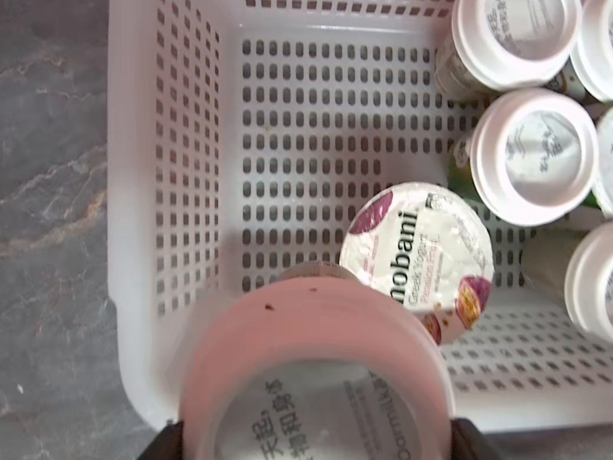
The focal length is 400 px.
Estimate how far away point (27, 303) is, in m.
0.271
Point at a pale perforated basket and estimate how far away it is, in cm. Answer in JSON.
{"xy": [135, 173], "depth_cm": 17.8}
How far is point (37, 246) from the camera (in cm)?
27.2
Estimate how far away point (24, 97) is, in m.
0.272
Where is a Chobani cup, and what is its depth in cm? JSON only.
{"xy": [416, 258], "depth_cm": 23.8}
